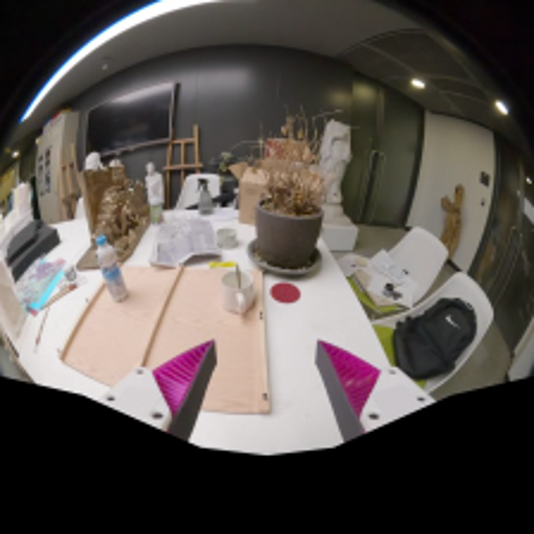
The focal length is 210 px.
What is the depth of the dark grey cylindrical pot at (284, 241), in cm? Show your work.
Physical span ≈ 18.4 cm
Opposite edges: (259, 233), (316, 242)
Span in the image = √((316 - 259)² + (242 - 233)²) = 58 px
Depth = focal length × physical span / span in the image = 210 × 18.4 / 58 = 66.6 cm
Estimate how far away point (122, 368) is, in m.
0.341
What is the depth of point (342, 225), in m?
2.291
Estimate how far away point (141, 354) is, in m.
0.372
